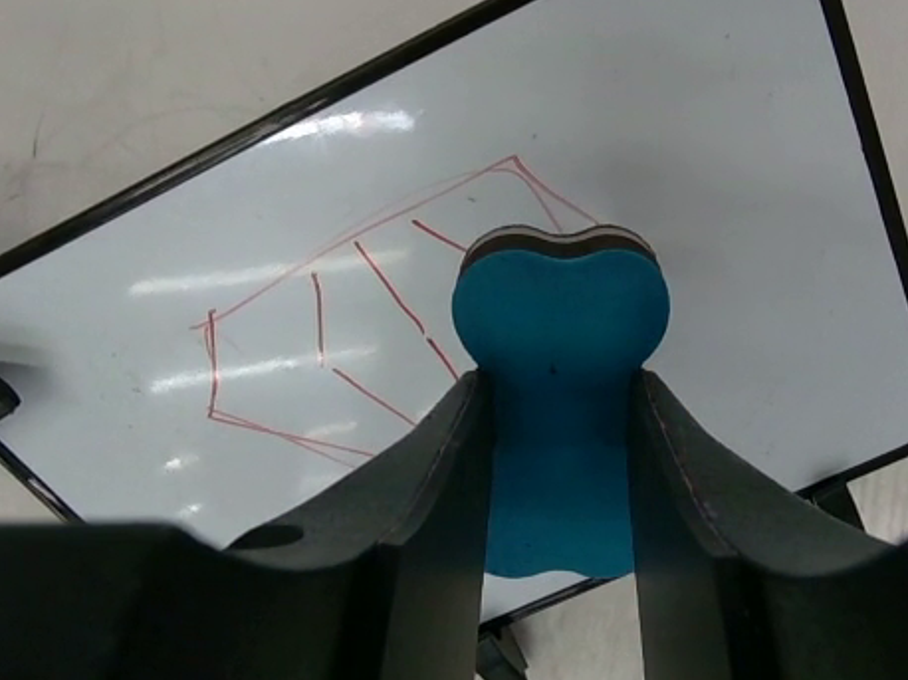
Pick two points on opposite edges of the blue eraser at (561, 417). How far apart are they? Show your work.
Actual size ~ 7.0 cm
Opposite edges: (561, 236), (561, 569)
Size in pixels = 569 - 236 = 333 px
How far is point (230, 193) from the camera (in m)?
0.226
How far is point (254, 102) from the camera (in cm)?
39.7
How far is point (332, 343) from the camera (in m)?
0.252
